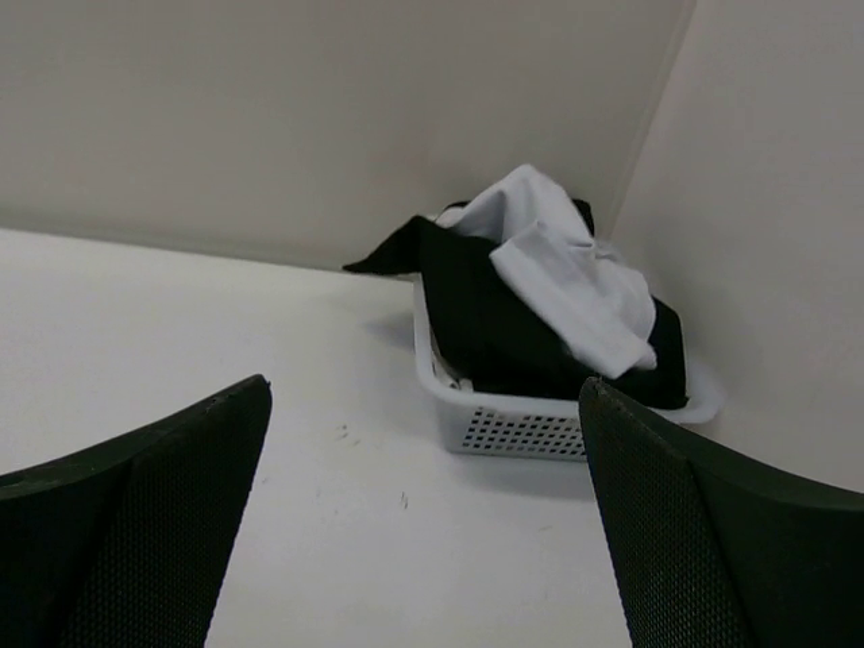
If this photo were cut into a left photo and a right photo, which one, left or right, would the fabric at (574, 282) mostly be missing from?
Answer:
left
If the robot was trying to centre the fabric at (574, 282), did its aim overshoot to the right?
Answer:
no
